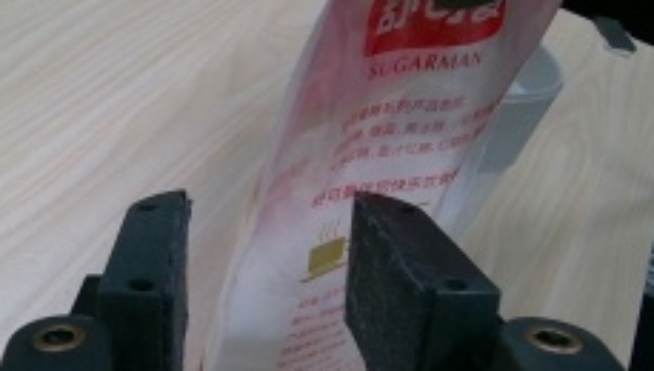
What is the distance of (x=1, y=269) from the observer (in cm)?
23.8

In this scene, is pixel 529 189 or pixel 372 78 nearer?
pixel 372 78

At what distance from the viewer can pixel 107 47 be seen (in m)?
0.37

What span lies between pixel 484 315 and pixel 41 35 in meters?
0.35

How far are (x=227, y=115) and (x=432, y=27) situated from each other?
22.3 cm

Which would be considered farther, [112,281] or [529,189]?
[529,189]

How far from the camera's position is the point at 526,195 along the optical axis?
1.211ft

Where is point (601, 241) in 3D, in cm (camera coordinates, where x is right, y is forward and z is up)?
(14.5, 35.8, -3.1)

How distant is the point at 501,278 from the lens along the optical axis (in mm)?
316

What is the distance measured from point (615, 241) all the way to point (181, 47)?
0.27 m

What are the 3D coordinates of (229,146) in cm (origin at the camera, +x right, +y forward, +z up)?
(-5.3, 33.2, 2.0)

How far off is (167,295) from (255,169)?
0.808ft

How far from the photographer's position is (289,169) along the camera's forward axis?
0.447 feet

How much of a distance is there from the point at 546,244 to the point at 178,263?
28.4 centimetres

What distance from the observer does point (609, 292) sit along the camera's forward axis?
1.081 feet

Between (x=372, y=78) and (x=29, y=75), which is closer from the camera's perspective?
(x=372, y=78)

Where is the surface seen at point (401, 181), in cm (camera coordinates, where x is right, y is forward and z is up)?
(1.8, 16.1, 0.1)

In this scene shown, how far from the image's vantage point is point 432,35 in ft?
0.47

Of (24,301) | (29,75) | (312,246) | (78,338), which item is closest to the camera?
(78,338)

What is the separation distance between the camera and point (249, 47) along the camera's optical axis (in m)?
0.41

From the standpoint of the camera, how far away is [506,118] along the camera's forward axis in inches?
9.17

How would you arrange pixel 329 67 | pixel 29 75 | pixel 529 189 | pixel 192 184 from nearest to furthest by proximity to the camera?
pixel 329 67 < pixel 192 184 < pixel 29 75 < pixel 529 189

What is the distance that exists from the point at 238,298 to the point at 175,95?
0.23m
